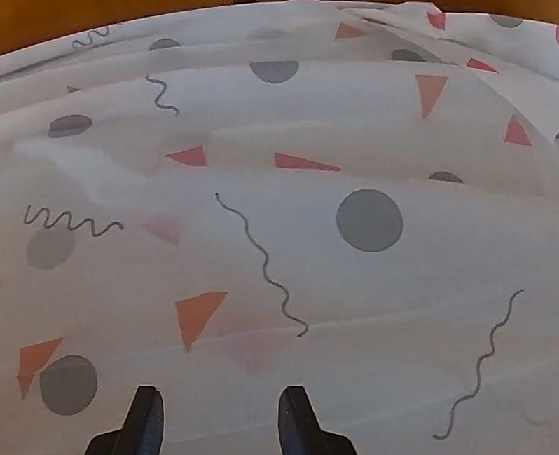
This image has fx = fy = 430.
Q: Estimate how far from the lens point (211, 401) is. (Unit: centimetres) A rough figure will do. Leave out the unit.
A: 17
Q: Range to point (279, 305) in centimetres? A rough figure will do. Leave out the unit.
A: 20
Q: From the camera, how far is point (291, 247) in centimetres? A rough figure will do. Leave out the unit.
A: 21
